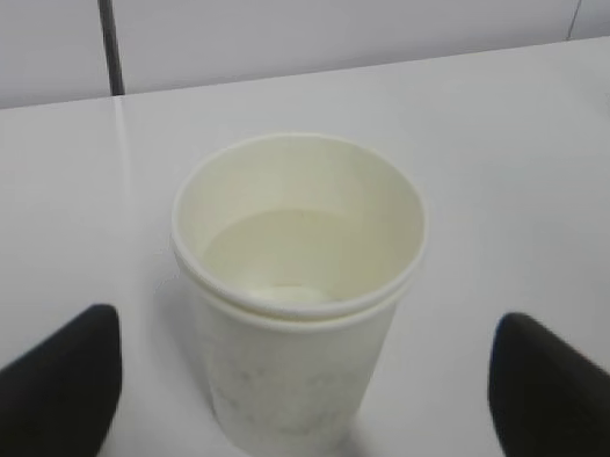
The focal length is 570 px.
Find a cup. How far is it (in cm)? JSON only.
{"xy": [299, 230], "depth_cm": 19.8}
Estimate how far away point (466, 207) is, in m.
0.297
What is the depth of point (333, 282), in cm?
21.1
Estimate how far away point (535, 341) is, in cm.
10.3
